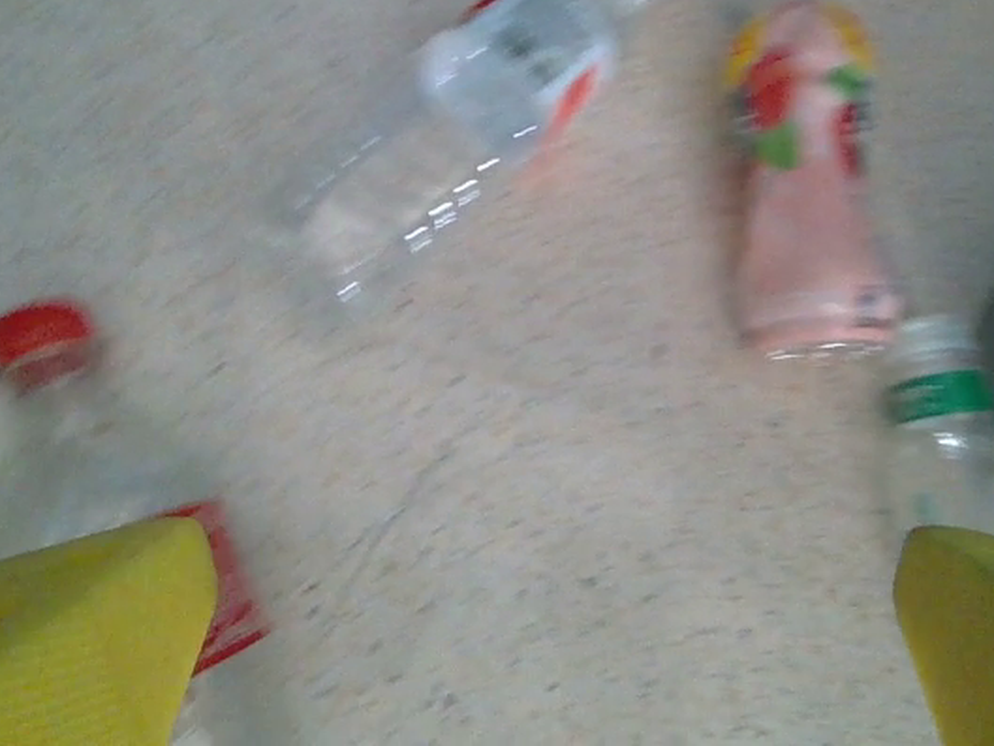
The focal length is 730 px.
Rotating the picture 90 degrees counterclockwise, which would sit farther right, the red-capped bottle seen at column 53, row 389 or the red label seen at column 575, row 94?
the red-capped bottle
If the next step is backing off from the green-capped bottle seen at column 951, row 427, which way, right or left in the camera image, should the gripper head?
left
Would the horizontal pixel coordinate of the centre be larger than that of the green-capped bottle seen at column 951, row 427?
no
